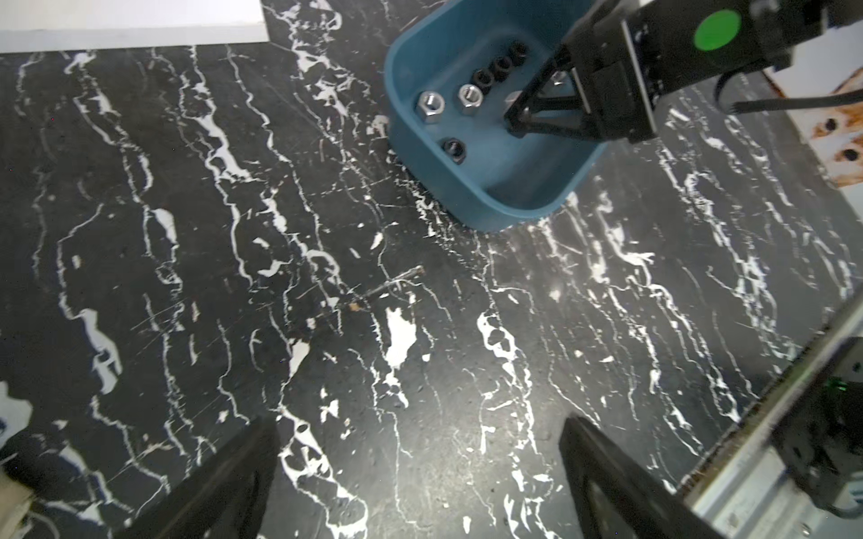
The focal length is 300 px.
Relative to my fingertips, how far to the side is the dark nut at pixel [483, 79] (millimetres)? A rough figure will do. right: 62
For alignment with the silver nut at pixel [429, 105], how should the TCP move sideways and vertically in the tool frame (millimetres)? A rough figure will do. right: 7, up: 84
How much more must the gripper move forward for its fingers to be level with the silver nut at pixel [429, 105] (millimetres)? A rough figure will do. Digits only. 252
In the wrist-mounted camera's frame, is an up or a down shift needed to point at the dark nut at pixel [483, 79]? up
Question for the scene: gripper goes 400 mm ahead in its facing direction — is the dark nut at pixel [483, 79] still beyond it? No.
